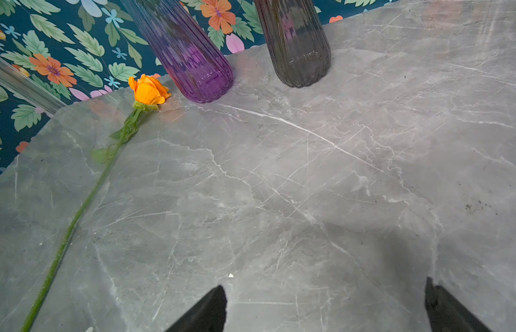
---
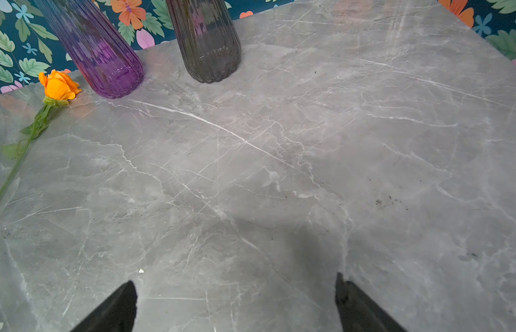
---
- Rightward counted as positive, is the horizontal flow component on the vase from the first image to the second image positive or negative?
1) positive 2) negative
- 2
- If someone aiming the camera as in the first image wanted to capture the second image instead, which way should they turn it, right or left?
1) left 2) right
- 2
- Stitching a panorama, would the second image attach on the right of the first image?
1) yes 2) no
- 1
